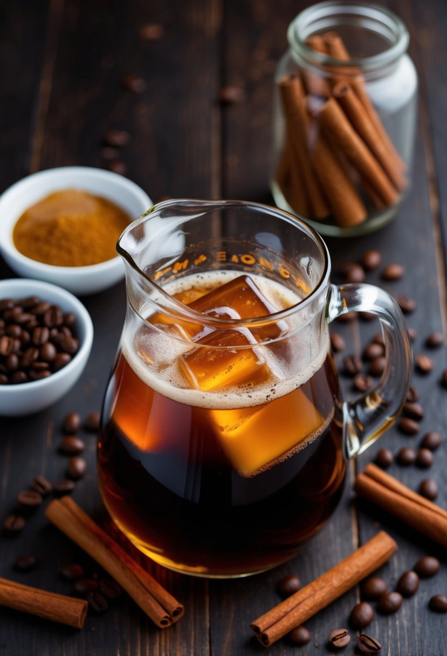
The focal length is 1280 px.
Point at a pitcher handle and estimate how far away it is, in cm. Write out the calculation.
Location: (394, 373)
Edge pixels: (373, 285), (376, 439)
Span in pixels = sqrt((376 - 373)^2 + (439 - 285)^2) = 154 px
Physical span: about 6.1 cm
Distance from the camera = focal length * physical span / span in pixels = 1280 * 6.1 / 154 = 50.7 cm
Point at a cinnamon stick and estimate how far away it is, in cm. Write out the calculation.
Location: (324, 589)
Edge pixels: (258, 637), (392, 540)
Span in pixels = sqrt((392 - 258)^2 + (637 - 540)^2) = 165 px
Physical span: about 6.7 cm
Distance from the camera = focal length * physical span / span in pixels = 1280 * 6.7 / 165 = 52.0 cm
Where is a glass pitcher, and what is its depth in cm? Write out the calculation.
Location: (234, 389)
Edge pixels: (219, 575), (250, 203)
Span in pixels = sqrt((250 - 219)^2 + (575 - 203)^2) = 373 px
Physical span: about 14.1 cm
Distance from the camera = focal length * physical span / span in pixels = 1280 * 14.1 / 373 = 48.4 cm
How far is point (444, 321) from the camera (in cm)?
64.4
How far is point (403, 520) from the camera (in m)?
0.545
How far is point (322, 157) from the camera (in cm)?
65.2
